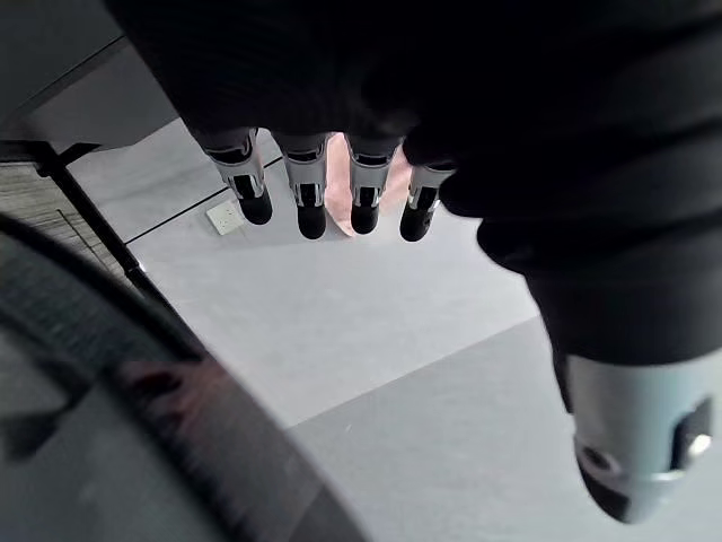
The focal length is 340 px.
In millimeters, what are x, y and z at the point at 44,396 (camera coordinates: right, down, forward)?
(-74, 26, 77)

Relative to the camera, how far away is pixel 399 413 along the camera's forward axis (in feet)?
3.879

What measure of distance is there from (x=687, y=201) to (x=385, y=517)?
103.5cm

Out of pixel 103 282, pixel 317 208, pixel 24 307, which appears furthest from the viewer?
pixel 317 208

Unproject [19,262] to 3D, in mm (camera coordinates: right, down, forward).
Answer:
(-104, -6, 100)

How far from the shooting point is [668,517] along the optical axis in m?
0.639

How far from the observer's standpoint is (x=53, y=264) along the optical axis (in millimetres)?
108

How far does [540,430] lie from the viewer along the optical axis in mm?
900

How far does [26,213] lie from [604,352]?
1233 millimetres

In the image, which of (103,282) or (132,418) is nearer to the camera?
(132,418)

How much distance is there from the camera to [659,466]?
8.3cm

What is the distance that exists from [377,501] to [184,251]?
3.180 ft

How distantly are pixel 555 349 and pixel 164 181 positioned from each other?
1.224m

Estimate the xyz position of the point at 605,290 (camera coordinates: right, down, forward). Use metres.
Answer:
(0.051, 0.002, 0.075)

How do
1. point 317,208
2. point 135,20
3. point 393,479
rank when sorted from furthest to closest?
point 393,479 > point 317,208 > point 135,20

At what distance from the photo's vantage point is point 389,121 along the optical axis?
0.328ft

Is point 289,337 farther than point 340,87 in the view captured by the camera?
Yes

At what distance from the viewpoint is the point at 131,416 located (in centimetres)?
7.9

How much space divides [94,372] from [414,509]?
0.981 metres

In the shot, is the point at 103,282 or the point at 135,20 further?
the point at 103,282

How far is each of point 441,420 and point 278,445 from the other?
1106 mm

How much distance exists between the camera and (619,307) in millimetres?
76

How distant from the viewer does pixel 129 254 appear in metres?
1.112
